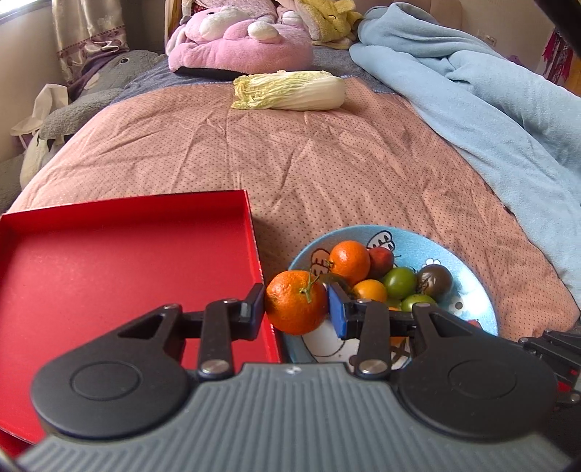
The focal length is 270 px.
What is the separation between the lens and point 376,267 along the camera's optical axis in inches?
9.25

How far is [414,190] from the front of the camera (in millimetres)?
354

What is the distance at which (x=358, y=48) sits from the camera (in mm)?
847

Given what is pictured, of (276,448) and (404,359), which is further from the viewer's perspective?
(404,359)

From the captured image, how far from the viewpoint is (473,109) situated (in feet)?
1.271

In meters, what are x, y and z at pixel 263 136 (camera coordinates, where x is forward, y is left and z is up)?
(0.400, 0.047, 0.134)

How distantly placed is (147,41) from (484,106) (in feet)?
6.748

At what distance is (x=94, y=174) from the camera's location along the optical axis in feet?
0.984

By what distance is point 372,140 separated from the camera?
40.2 centimetres

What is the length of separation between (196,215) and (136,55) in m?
1.278

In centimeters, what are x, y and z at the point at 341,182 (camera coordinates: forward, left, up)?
(33.5, -6.0, 5.2)

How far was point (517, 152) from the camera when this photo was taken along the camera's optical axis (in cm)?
34.0

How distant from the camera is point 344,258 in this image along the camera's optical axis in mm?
225

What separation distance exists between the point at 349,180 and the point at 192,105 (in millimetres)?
335

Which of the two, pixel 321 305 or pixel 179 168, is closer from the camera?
pixel 321 305

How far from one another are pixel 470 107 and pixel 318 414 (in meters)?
0.540

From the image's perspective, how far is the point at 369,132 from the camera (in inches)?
16.65

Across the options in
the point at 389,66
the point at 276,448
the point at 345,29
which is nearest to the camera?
the point at 276,448

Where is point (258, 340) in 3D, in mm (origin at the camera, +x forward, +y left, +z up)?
(193, 27, -90)

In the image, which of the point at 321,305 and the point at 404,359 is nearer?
the point at 321,305

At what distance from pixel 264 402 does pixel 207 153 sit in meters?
0.352

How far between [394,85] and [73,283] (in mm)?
718

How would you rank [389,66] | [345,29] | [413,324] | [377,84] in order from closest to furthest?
[413,324]
[389,66]
[377,84]
[345,29]
